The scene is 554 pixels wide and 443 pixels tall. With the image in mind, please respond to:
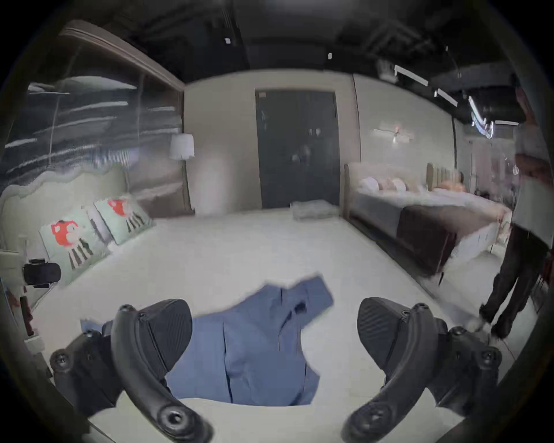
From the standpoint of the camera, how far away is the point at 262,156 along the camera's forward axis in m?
2.646

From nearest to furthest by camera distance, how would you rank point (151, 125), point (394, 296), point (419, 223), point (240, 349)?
point (240, 349)
point (394, 296)
point (419, 223)
point (151, 125)

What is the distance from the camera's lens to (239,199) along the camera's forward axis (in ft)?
9.364

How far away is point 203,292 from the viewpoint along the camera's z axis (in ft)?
1.409

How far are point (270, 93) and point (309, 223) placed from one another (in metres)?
2.625

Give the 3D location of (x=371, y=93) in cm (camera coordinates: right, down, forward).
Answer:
(188.1, -255.8, 221.9)

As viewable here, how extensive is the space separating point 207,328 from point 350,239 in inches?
26.56

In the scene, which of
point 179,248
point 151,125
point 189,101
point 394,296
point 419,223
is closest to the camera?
point 394,296

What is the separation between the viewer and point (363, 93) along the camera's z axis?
2232 mm

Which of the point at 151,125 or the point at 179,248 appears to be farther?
the point at 151,125

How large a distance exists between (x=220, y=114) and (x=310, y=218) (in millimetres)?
2605

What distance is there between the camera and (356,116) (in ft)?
7.922

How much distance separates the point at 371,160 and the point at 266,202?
2.167m

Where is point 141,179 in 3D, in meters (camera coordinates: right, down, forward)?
(-1.670, -0.533, 1.527)

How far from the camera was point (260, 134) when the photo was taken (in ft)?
8.290

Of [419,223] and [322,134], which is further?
[322,134]

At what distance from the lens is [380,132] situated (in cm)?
248.3

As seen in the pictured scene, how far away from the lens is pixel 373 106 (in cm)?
231.5

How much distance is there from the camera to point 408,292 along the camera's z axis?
0.352 meters

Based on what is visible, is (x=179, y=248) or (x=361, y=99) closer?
(x=179, y=248)

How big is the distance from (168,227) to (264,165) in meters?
2.025

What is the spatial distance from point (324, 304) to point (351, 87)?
3.592 meters

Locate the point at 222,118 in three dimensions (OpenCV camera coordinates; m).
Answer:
(-0.953, -1.826, 2.396)
